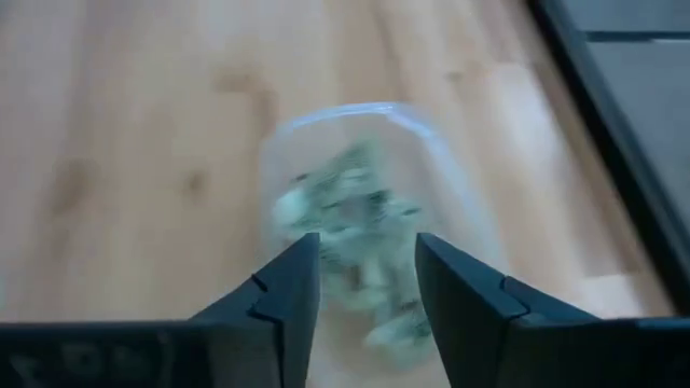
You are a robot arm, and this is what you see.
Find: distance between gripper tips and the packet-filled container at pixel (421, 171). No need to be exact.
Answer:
Around 0.13 m.
